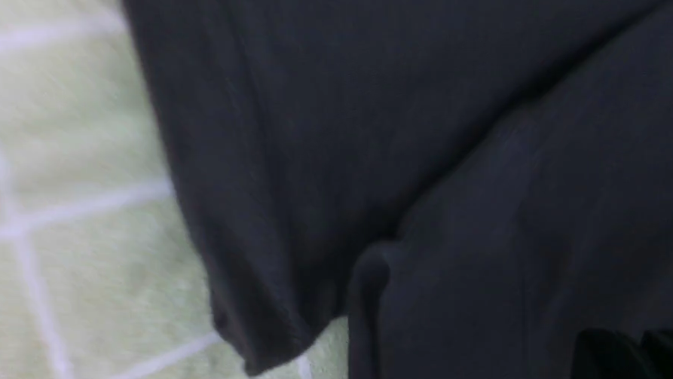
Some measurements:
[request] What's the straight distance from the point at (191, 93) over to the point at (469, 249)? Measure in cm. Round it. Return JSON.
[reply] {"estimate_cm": 9}
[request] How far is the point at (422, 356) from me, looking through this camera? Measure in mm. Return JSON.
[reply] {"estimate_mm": 189}
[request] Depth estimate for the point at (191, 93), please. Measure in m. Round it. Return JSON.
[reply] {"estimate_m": 0.15}
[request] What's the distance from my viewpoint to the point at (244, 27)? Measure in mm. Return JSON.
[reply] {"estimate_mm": 156}
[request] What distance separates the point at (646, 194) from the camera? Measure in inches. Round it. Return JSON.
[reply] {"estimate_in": 9}
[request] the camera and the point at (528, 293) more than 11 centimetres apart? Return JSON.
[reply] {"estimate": true}
